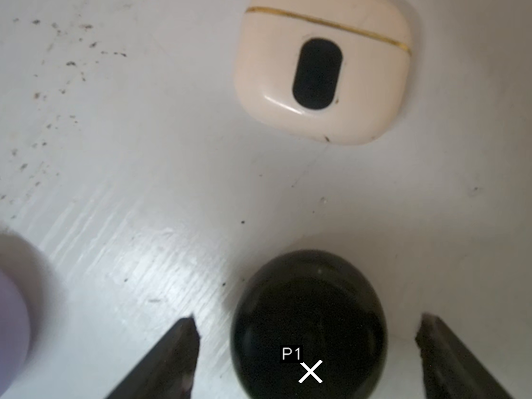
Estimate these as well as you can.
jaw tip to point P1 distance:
1.2 cm.
